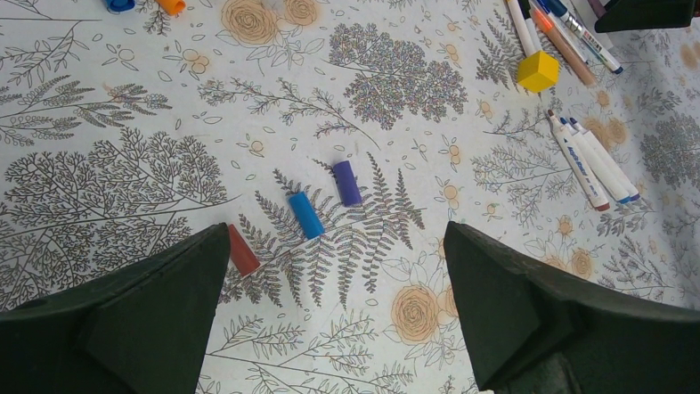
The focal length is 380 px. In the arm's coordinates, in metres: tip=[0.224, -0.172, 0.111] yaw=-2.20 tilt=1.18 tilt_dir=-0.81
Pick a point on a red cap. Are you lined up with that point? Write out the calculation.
Red cap: pixel (244, 259)
Going straight down, the gripper lands at: (271, 253)
Error right in the image ≈ -0.017 m
Error up in the image ≈ -0.004 m
Image right, in the arm's axes = (cos(yaw), sin(yaw)) = (cos(-2.20), sin(-2.20)) = (-0.589, -0.808)
Image up, in the arm's axes = (-sin(yaw), cos(yaw)) = (0.808, -0.589)
Move = error right · image right + error up · image up = -0.017 · (-0.589, -0.808) + (-0.004) · (0.808, -0.589) = (0.007, 0.016) m
New position = tip + move = (0.224, -0.172) + (0.007, 0.016) = (0.231, -0.156) m
Distance to move = √(0.007² + 0.016²) = 0.017 m
Lined up (within 0.02 m)? 0.017 < 0.02, so yes
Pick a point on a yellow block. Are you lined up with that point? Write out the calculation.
Yellow block: pixel (541, 66)
Going straight down, the gripper lands at: (271, 253)
Error right in the image ≈ 0.235 m
Error up in the image ≈ 0.177 m
Image right, in the arm's axes = (cos(yaw), sin(yaw)) = (cos(-2.20), sin(-2.20)) = (-0.589, -0.808)
Image up, in the arm's axes = (-sin(yaw), cos(yaw)) = (0.808, -0.589)
Move = error right · image right + error up · image up = 0.235 · (-0.589, -0.808) + 0.177 · (0.808, -0.589) = (0.005, -0.294) m
New position = tip + move = (0.224, -0.172) + (0.005, -0.294) = (0.229, -0.466) m
Distance to move = √(0.005² + (-0.294)²) = 0.294 m
Lined up (within 0.02 m)? 0.294 ≥ 0.02, so no
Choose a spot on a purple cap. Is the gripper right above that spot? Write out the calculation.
Purple cap: pixel (344, 173)
Going straight down, the gripper lands at: (271, 253)
Error right in the image ≈ 0.046 m
Error up in the image ≈ 0.057 m
Image right, in the arm's axes = (cos(yaw), sin(yaw)) = (cos(-2.20), sin(-2.20)) = (-0.589, -0.808)
Image up, in the arm's axes = (-sin(yaw), cos(yaw)) = (0.808, -0.589)
Move = error right · image right + error up · image up = 0.046 · (-0.589, -0.808) + 0.057 · (0.808, -0.589) = (0.019, -0.071) m
New position = tip + move = (0.224, -0.172) + (0.019, -0.071) = (0.243, -0.243) m
Distance to move = √(0.019² + (-0.071)²) = 0.073 m
Lined up (within 0.02 m)? 0.073 ≥ 0.02, so no
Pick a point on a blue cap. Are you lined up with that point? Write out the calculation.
Blue cap: pixel (299, 202)
Going straight down, the gripper lands at: (271, 253)
Error right in the image ≈ 0.014 m
Error up in the image ≈ 0.033 m
Image right, in the arm's axes = (cos(yaw), sin(yaw)) = (cos(-2.20), sin(-2.20)) = (-0.589, -0.808)
Image up, in the arm's axes = (-sin(yaw), cos(yaw)) = (0.808, -0.589)
Move = error right · image right + error up · image up = 0.014 · (-0.589, -0.808) + 0.033 · (0.808, -0.589) = (0.018, -0.031) m
New position = tip + move = (0.224, -0.172) + (0.018, -0.031) = (0.242, -0.203) m
Distance to move = √(0.018² + (-0.031)²) = 0.036 m
Lined up (within 0.02 m)? 0.036 ≥ 0.02, so no
